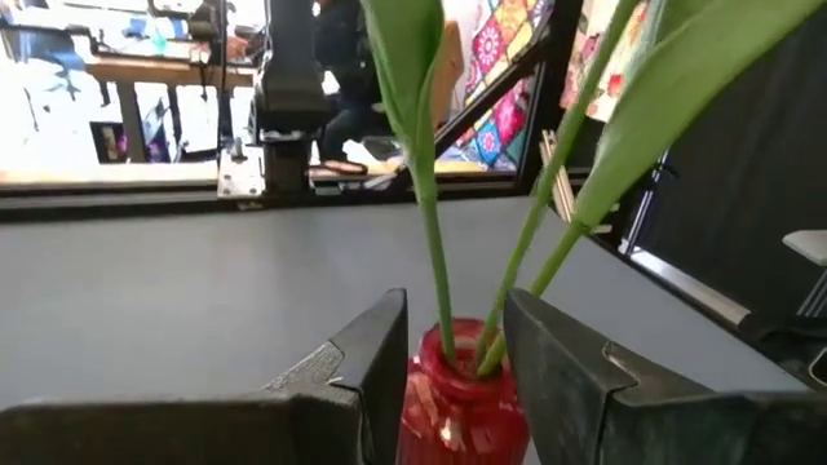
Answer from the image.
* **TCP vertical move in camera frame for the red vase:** Down
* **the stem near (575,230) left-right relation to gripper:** Right
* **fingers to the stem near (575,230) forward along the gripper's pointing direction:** 0.7 cm
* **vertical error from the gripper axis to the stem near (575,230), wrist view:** 1.9 cm up
